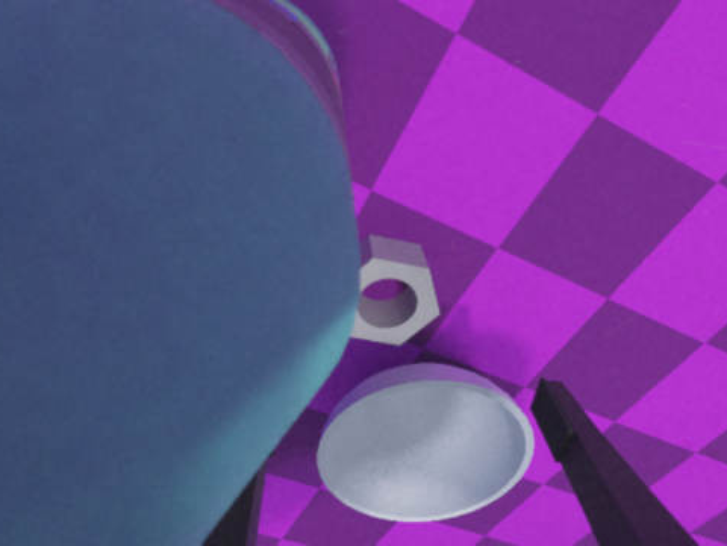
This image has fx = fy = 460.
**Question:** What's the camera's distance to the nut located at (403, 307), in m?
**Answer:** ~0.166 m

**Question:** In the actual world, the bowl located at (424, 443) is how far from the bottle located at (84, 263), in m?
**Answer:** ~0.209 m

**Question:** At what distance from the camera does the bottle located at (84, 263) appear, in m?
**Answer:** ~0.022 m

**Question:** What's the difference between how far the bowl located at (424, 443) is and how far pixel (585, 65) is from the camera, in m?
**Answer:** ~0.075 m

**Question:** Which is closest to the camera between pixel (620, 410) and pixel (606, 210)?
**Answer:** pixel (606, 210)

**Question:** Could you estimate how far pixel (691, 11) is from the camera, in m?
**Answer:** ~0.132 m

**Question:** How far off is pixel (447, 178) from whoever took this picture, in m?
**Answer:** ~0.151 m

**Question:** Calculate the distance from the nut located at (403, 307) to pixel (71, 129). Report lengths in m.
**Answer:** ~0.146 m

